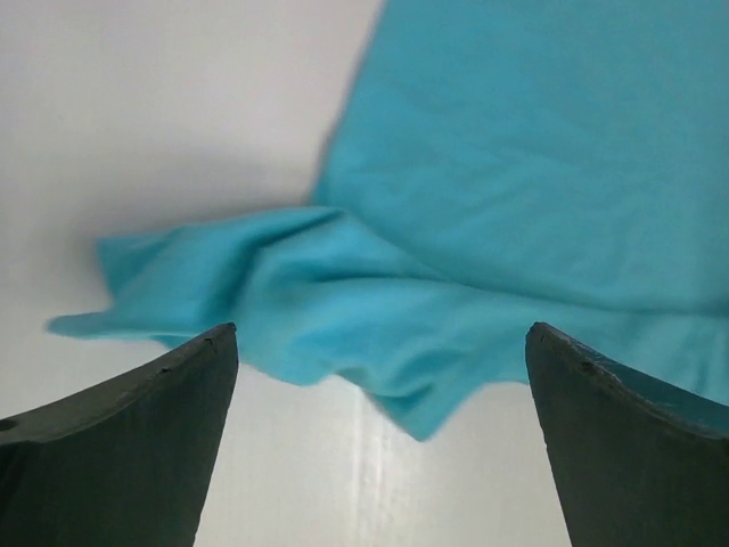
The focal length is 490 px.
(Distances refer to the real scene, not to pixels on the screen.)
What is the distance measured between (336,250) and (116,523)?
0.20m

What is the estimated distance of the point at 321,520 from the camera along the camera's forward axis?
270 mm

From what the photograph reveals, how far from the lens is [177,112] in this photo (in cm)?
25.3

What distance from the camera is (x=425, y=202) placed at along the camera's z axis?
298mm

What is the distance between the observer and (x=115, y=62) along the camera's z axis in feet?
0.80

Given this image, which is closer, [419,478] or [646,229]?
[419,478]

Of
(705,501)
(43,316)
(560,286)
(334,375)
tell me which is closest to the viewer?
(705,501)

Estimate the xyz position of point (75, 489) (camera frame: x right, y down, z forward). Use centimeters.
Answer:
(-4.3, 3.2, 7.4)

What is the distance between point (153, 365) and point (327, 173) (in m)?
0.18

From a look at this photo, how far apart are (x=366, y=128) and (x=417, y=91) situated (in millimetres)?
43

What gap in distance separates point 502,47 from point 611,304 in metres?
0.20

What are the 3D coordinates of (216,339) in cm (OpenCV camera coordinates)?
(-4.0, 1.8, 13.4)

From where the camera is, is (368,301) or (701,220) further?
(701,220)

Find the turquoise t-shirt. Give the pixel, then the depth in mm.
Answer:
(583, 171), 341 mm

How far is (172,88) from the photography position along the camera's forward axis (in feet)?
0.83

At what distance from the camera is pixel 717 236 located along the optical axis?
387 mm

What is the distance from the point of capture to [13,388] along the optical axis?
226 millimetres

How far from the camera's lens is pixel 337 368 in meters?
0.27
